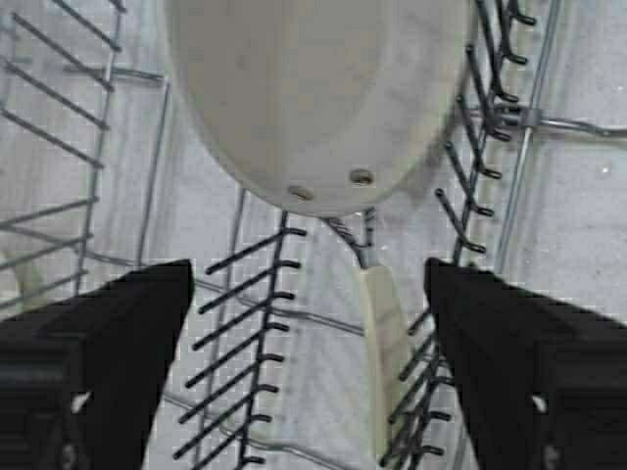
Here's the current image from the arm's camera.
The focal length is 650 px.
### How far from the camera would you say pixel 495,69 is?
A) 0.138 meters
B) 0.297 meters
B

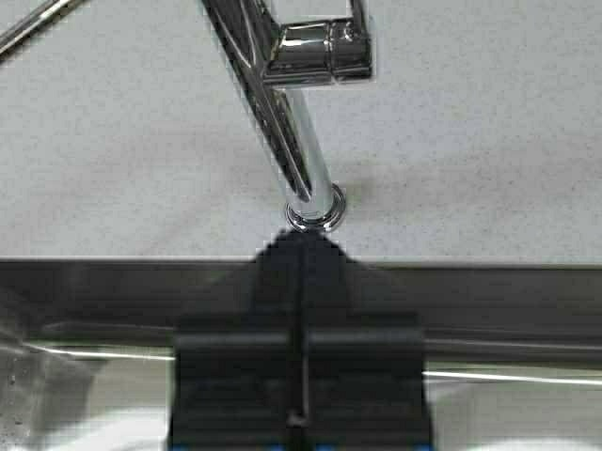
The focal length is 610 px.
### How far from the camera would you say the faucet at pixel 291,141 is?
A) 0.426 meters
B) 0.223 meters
A

